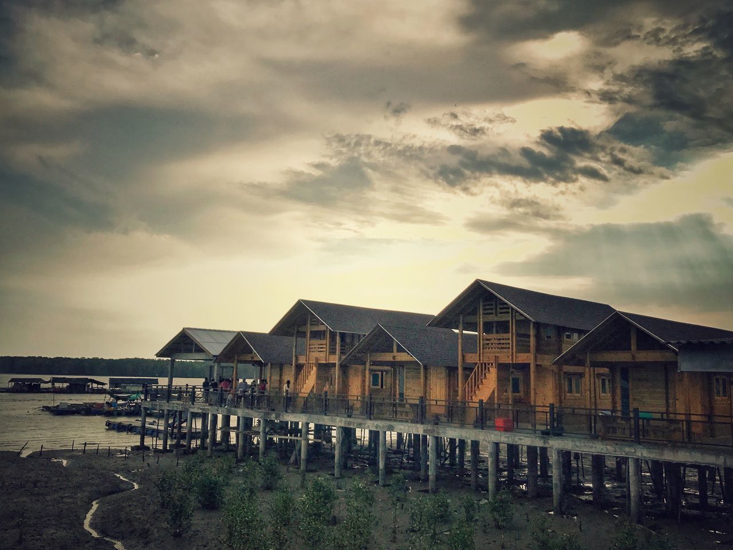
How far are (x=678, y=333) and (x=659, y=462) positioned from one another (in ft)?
24.8

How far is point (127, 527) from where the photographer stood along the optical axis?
23359mm

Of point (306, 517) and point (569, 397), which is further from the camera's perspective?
point (569, 397)

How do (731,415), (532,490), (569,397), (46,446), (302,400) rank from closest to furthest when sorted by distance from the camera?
(731,415) < (532,490) < (569,397) < (302,400) < (46,446)

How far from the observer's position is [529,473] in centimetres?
2661

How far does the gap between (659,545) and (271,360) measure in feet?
99.2

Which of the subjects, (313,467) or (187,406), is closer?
(313,467)

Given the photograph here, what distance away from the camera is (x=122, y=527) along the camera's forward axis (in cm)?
2342

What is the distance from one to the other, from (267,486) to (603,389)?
1906cm

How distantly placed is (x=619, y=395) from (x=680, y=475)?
404 cm

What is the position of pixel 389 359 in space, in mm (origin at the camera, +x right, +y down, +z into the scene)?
(1288, 4693, 33094)

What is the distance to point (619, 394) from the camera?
26.5m

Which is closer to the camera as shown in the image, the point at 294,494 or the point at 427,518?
the point at 427,518

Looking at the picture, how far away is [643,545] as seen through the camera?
17734 mm

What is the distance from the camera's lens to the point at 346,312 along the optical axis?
41.6 metres

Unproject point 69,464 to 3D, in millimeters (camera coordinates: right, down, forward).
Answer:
(-18583, 11881, 37281)

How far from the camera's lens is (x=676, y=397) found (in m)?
24.4

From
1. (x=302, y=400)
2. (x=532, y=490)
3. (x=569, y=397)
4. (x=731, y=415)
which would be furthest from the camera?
(x=302, y=400)

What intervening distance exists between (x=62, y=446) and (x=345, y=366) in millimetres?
25909

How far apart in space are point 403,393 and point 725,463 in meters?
20.2

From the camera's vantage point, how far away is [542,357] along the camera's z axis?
28.6 metres

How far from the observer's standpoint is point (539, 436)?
2289 centimetres

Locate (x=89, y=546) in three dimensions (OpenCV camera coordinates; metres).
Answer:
(-9.83, 9.63, 21.11)
